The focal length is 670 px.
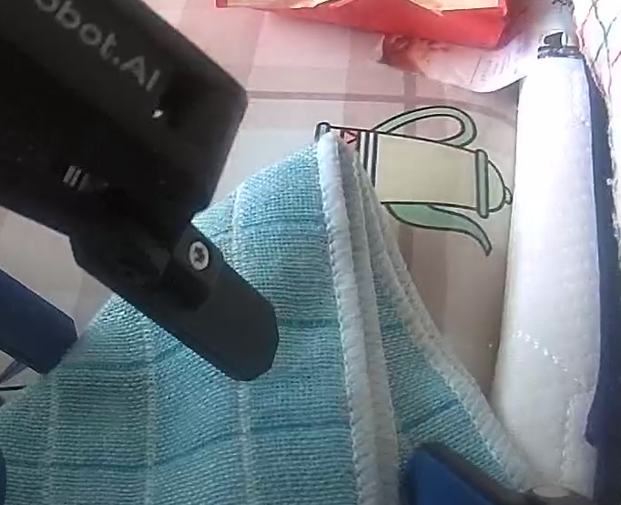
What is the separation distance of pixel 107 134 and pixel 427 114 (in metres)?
0.170

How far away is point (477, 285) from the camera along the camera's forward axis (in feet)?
0.687

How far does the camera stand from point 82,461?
0.548 feet

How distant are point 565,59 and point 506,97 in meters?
0.029

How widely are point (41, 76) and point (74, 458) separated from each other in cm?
11.6

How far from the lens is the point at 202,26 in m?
0.277

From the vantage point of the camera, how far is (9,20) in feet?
0.263

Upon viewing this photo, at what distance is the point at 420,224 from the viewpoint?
0.222 metres

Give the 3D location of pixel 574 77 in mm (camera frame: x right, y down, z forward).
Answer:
(92, -60, 220)

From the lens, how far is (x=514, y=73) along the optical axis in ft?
0.816

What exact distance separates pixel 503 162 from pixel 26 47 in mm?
185

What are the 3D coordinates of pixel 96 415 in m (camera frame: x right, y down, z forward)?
(-0.057, 0.043, 0.174)

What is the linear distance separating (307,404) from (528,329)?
2.64 inches

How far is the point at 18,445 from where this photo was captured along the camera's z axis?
0.549 feet

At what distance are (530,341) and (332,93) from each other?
122 mm

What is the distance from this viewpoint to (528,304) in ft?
0.611

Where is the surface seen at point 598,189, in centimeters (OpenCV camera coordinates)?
(8.7, -2.0, 19.3)

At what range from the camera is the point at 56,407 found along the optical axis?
174 mm
